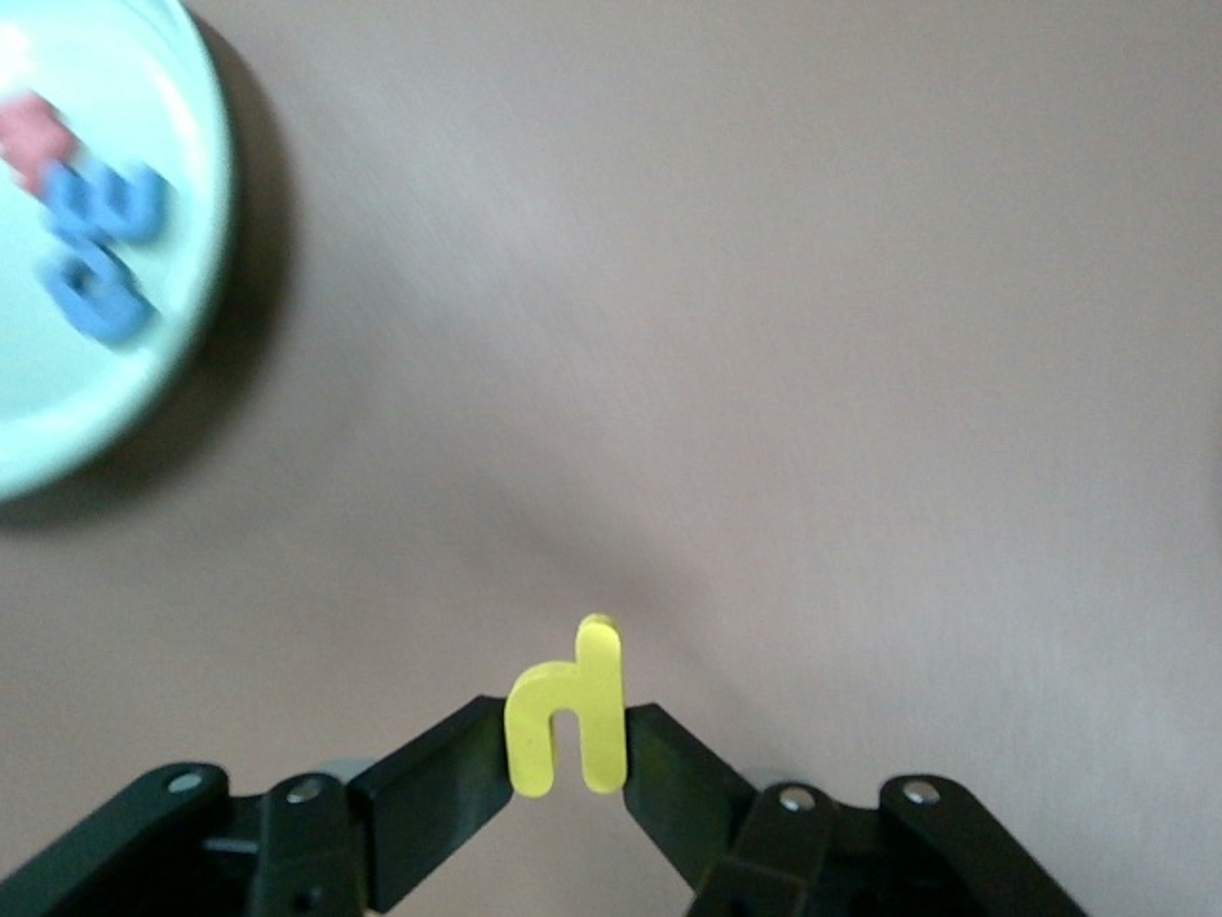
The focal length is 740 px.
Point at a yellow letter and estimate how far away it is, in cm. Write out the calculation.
Location: (587, 686)
Opposite edges: (507, 709), (624, 702)
Size in pixels = sqrt((624 - 507)^2 + (709 - 702)^2) = 117 px
Real size: about 2.2 cm
Depth = focal length * real size / size in pixels = 740 * 2.2 / 117 = 13.9 cm
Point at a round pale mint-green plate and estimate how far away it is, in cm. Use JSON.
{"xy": [128, 77], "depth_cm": 24.2}
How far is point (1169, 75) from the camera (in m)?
0.214
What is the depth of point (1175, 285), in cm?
21.2
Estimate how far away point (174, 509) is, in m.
0.244
